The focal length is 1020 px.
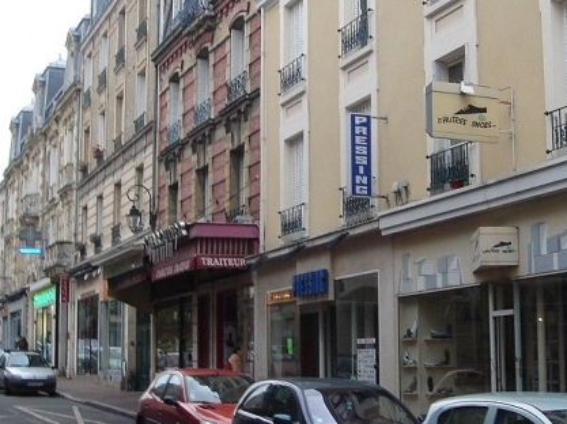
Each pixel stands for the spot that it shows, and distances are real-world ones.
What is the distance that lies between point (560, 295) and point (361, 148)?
5603 millimetres

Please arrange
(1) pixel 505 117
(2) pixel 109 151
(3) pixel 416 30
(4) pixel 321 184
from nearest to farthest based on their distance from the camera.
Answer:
1. (1) pixel 505 117
2. (3) pixel 416 30
3. (4) pixel 321 184
4. (2) pixel 109 151

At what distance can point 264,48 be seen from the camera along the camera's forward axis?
2418cm

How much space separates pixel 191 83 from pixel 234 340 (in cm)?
778

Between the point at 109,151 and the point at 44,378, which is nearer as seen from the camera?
the point at 44,378

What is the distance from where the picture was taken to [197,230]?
78.1 feet

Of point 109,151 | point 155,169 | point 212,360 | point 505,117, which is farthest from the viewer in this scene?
point 109,151

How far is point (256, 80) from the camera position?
24623 millimetres

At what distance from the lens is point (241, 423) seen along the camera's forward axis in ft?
42.3

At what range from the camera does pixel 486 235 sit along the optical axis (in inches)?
582

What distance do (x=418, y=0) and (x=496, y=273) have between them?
529 cm

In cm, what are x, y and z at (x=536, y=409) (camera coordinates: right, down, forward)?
(191, 149, 762)

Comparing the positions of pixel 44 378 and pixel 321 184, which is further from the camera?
pixel 44 378

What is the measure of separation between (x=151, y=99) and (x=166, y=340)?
25.4 ft

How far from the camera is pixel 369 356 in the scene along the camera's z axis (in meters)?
19.1

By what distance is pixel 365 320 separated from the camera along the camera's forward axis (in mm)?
19609

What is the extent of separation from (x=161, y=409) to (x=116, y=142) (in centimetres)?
2192

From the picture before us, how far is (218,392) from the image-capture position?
16.0 metres

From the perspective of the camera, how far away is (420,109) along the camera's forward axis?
17181 mm

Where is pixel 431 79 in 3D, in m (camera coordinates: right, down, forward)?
(2.46, -2.20, 16.90)

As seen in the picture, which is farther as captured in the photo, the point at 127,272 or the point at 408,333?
the point at 127,272

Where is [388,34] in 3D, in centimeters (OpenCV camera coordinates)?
(191, -323, 1857)

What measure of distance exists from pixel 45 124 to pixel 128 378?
2063 cm
